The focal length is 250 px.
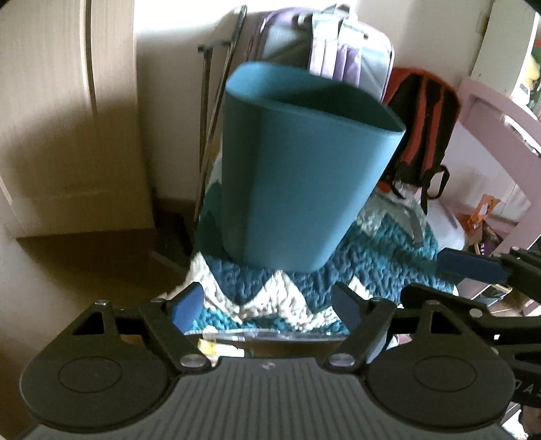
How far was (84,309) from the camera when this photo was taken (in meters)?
0.647

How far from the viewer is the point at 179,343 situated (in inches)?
2.59

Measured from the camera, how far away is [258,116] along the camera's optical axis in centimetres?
23.1

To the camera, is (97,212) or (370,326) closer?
(370,326)

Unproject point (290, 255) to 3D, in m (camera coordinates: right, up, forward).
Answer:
(0.035, -0.055, 0.403)

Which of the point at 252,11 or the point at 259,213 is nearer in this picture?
the point at 259,213

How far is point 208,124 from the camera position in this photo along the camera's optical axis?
0.666 m

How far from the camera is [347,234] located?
53.7 centimetres

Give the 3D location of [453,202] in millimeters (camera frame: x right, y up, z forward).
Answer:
(818, 87, 893)

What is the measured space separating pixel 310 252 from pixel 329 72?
1.102 feet

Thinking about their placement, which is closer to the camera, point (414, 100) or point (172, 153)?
point (414, 100)

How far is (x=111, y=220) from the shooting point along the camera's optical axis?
2.741 ft

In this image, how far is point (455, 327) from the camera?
6.1 cm

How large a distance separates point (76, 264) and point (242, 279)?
770 mm

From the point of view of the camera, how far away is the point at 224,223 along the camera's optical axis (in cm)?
40.2

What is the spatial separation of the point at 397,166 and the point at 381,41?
36.1 centimetres

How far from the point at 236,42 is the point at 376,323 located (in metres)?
0.681
